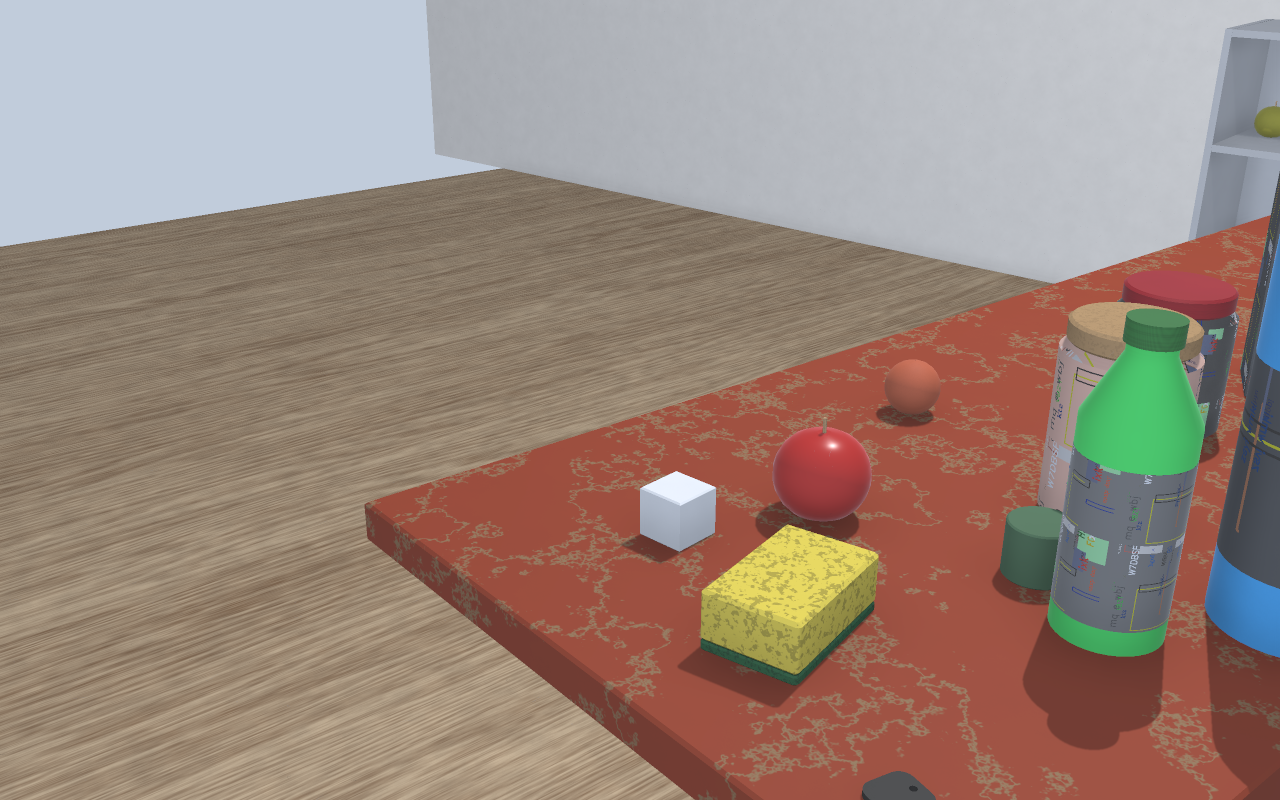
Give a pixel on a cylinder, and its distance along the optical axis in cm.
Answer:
(1031, 546), 72.5 cm

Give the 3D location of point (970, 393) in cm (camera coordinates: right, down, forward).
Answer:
(26.9, -0.5, 101.7)

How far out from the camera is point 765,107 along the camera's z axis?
15.646 ft

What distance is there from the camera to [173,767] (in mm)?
1896

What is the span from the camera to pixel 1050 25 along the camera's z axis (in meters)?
3.96

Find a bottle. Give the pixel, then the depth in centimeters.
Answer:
(1128, 494), 63.7 centimeters

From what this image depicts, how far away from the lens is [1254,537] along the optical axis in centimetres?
66.5

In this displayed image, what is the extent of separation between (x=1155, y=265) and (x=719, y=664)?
91.3 centimetres

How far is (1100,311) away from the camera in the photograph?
785 mm

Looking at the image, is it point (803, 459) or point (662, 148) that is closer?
point (803, 459)

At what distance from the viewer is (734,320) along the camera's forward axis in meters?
3.83

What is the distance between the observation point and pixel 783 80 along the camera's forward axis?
4680mm

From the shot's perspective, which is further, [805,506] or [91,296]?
[91,296]

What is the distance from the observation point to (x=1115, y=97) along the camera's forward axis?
3.89 metres

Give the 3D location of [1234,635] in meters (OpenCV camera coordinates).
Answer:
(0.327, 0.129, 0.688)

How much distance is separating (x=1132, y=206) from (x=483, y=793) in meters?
3.01

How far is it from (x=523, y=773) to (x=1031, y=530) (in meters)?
1.32

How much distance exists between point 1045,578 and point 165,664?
5.893ft

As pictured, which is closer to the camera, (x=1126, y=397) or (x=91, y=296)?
(x=1126, y=397)
